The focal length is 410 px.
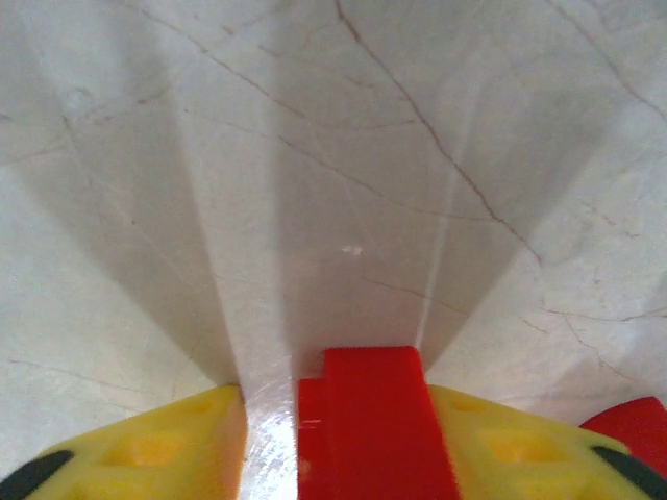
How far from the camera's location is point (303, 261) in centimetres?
7.0

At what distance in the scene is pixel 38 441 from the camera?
0.321ft

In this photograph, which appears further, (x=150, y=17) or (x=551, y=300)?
(x=551, y=300)

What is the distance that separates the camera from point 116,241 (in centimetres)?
6.5

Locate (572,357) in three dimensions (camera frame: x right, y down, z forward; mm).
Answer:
(54, 24, 90)

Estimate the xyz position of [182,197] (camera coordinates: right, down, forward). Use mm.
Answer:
(-22, -8, 61)

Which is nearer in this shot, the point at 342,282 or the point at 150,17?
the point at 150,17

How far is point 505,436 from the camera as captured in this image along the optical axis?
0.228ft

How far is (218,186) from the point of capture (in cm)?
6.1

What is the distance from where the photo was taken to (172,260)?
2.69 inches

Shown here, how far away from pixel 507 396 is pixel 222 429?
6.7 cm

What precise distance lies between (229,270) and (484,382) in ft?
0.21

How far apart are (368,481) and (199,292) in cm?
4.2

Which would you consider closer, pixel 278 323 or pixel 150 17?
pixel 150 17

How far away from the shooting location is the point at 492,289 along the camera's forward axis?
2.99 inches

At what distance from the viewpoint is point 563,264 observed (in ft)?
0.24

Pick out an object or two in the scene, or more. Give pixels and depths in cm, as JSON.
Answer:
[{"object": "small red plastic lego brick", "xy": [365, 418], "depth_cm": 7.1}, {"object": "pale marble-look tabletop", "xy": [344, 156], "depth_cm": 5.9}]

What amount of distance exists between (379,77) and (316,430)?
6.6 centimetres
